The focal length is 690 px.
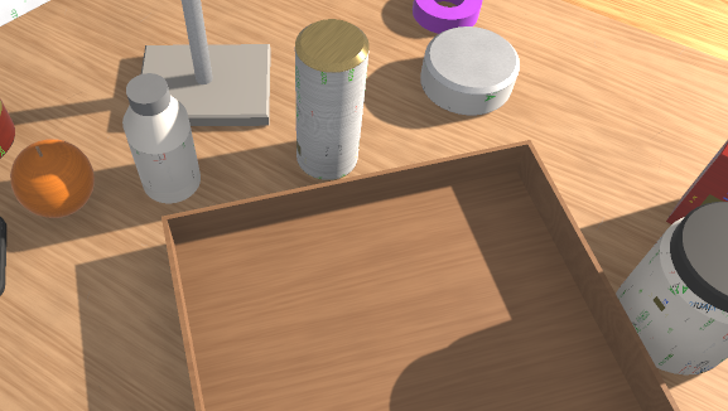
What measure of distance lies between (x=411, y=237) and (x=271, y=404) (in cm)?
17.6

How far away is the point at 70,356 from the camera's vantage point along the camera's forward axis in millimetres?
487

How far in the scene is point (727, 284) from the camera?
0.437 m

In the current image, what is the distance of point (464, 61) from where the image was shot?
0.636m

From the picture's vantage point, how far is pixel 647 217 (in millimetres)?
595

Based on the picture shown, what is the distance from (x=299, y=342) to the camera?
50.4cm

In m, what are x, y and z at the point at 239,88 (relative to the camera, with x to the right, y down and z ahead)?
(-0.114, -0.106, 0.627)

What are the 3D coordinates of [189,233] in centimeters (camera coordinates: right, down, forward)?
(-13.8, 2.2, 53.9)

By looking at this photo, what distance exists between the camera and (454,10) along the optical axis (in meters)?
0.698

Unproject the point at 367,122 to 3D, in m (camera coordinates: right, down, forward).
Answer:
(0.003, -0.074, 0.634)

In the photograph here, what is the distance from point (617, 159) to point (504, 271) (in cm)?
16.3

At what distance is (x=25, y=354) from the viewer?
484 millimetres

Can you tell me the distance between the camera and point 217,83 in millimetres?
629

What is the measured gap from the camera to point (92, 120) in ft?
2.015
